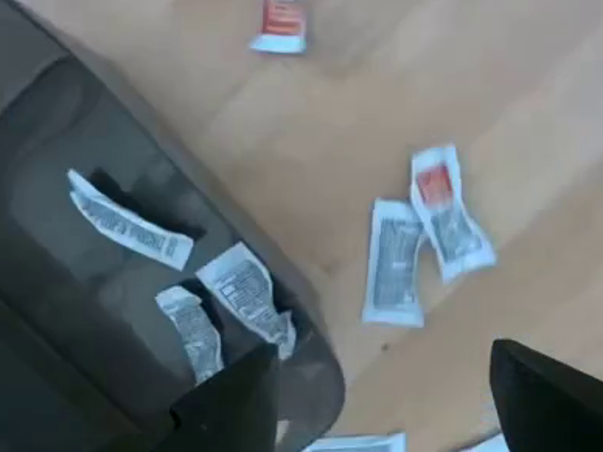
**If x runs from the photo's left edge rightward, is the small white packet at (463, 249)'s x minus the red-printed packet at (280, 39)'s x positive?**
yes

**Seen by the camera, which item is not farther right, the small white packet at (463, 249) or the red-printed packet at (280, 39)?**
the red-printed packet

